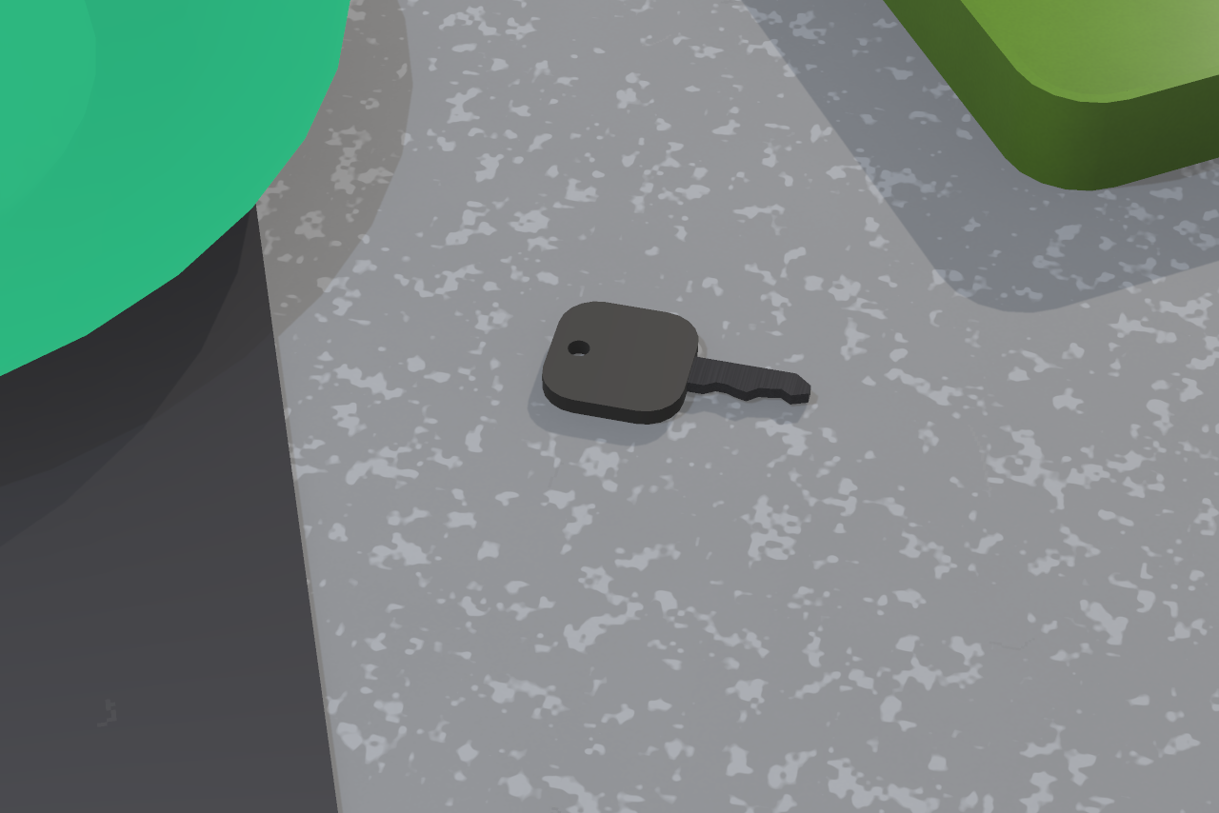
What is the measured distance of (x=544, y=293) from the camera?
557 millimetres

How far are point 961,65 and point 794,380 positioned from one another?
0.089m

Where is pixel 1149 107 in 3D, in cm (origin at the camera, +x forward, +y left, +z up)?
(56.7, -10.1, 5.6)

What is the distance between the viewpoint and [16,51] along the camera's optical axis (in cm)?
59.6

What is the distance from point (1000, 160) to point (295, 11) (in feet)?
0.454

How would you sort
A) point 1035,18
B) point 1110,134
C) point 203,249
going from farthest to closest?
point 1035,18 → point 1110,134 → point 203,249

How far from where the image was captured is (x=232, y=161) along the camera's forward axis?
0.552 metres

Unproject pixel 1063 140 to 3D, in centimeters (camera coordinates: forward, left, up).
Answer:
(57.0, -8.5, 5.0)

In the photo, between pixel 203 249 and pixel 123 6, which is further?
pixel 123 6

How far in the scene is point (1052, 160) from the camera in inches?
22.62

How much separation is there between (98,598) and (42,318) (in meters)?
0.053

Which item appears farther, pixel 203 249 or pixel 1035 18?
pixel 1035 18

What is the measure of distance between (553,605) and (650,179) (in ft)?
0.356

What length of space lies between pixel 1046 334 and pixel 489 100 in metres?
0.122

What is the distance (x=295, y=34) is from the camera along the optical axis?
577mm

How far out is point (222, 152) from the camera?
0.556 m

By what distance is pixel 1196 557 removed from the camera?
1.683ft

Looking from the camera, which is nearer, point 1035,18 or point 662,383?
point 662,383

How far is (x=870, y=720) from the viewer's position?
19.21 inches

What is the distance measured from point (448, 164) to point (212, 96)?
0.152ft

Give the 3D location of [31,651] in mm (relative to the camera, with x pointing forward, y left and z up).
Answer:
(494, 94, -40)

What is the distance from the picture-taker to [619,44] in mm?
608

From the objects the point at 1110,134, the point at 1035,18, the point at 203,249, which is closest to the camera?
the point at 203,249
